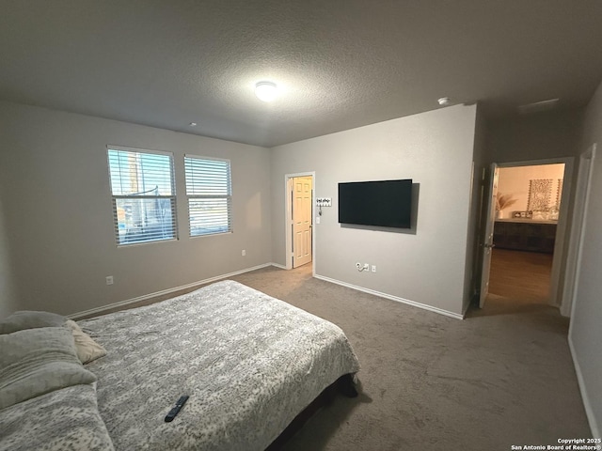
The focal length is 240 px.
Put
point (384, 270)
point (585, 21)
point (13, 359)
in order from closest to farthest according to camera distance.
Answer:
point (13, 359)
point (585, 21)
point (384, 270)

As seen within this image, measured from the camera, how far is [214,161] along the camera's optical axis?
4.41m

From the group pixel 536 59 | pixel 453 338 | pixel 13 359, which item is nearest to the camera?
pixel 13 359

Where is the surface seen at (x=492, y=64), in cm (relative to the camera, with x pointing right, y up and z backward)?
(154, 130, -191)

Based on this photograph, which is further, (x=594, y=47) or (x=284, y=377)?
(x=594, y=47)

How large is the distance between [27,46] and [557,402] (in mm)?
4642

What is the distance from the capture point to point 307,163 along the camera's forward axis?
14.8 feet

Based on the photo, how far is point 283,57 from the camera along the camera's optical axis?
6.04 feet

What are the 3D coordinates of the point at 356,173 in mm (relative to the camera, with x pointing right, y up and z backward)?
(900, 840, -3824)

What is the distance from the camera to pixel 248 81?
2197mm

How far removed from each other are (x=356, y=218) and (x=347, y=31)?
2.61 metres

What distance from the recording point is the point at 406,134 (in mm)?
3250

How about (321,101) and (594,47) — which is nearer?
(594,47)

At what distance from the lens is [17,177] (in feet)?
8.90

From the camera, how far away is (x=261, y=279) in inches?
179

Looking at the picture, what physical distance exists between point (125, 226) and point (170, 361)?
283 cm

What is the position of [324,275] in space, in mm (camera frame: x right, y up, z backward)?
(438, -956, -4516)

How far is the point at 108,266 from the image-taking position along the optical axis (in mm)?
3361

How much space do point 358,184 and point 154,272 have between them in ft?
11.6

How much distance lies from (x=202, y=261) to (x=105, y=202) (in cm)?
170

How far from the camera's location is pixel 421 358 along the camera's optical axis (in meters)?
2.31

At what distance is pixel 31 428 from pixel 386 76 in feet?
9.87

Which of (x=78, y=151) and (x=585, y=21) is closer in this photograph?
(x=585, y=21)
